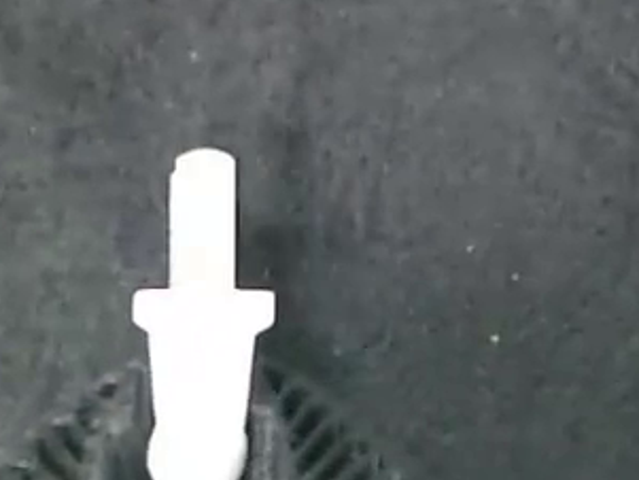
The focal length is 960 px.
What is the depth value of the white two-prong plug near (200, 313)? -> approximately 4.3 inches
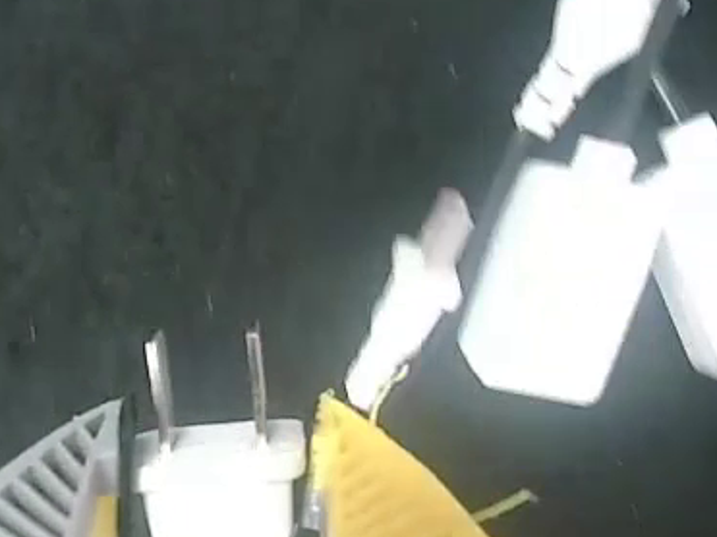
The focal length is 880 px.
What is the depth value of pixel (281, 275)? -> approximately 7.9 inches
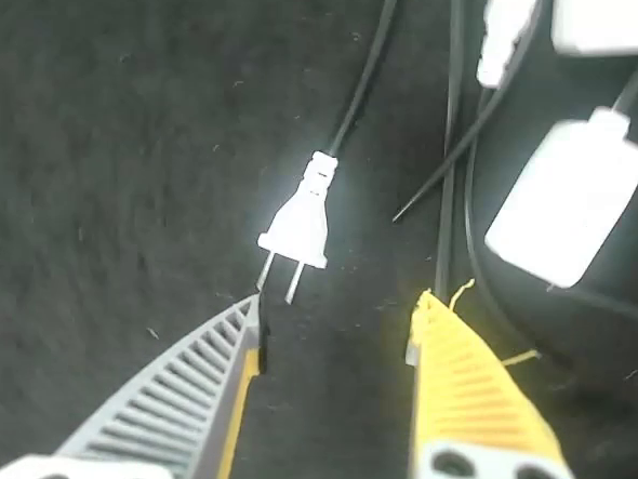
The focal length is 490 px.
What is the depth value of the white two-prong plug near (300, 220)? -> approximately 7.0 inches
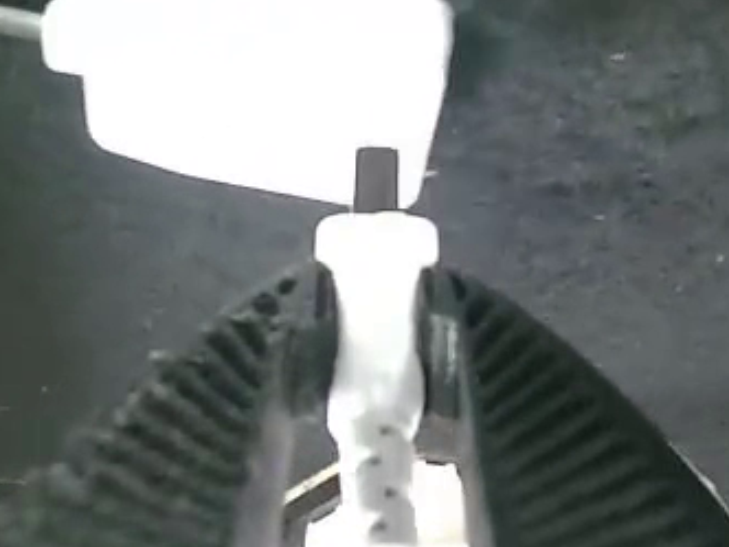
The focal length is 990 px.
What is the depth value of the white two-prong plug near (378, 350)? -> approximately 5.1 inches
